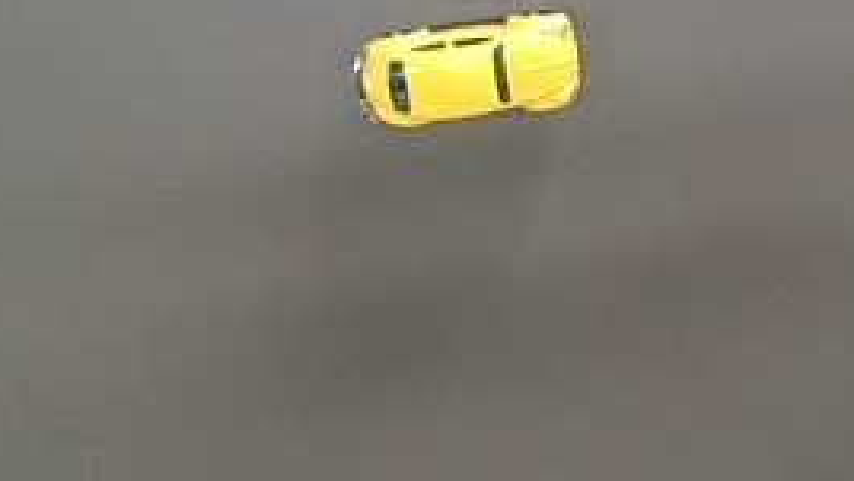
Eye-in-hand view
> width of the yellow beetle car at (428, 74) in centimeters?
4.5 cm.
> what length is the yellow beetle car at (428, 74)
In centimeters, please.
11.0 cm.
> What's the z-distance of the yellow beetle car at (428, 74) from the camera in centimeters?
58.9 cm.
